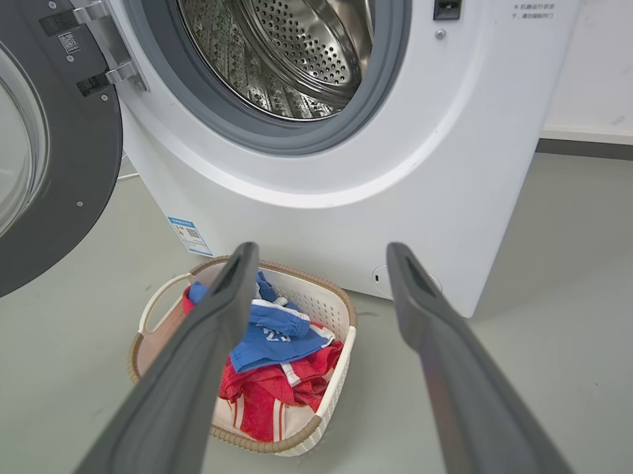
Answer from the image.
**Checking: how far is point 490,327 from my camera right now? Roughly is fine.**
56 cm

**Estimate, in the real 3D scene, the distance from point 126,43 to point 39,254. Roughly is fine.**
31 cm

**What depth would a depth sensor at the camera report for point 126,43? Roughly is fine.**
42 cm

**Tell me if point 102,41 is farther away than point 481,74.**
yep

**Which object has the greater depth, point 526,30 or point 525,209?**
point 525,209

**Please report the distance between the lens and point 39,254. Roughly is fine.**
43 cm

